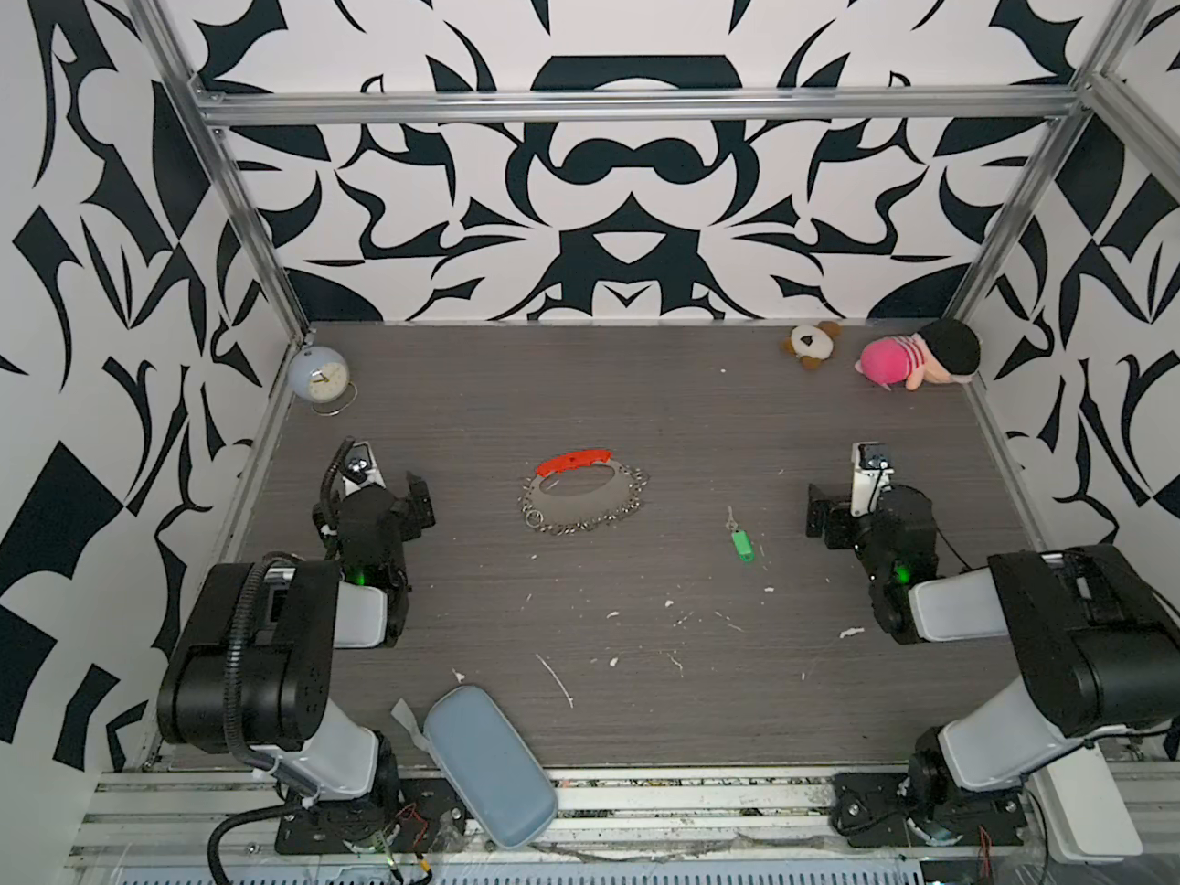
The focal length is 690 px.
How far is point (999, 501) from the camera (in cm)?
102.8
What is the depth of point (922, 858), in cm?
73.9
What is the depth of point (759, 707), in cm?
83.5
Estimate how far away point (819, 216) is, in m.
1.12
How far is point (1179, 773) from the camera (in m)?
0.80
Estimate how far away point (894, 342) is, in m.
1.13
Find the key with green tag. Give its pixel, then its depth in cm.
(742, 542), 97.3 cm
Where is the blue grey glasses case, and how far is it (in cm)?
(466, 730), 78.7 cm
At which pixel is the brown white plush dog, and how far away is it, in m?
(811, 346), 1.182 m
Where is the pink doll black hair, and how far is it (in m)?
(944, 350), 1.120 m
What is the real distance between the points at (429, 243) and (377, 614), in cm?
67.0
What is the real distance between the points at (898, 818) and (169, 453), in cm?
98.8
